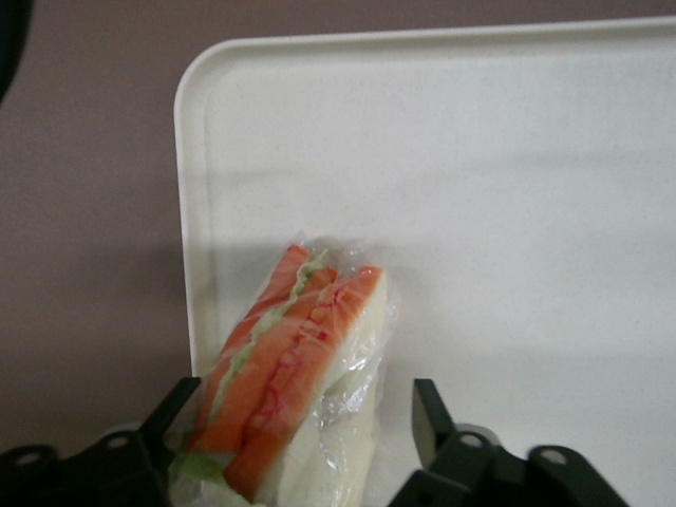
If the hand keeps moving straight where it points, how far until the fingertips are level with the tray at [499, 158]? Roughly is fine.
about 5 centimeters
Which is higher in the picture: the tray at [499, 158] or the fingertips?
the tray at [499, 158]
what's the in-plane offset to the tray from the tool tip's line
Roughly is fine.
right 9 centimeters, then up 9 centimeters
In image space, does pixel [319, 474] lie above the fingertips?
no
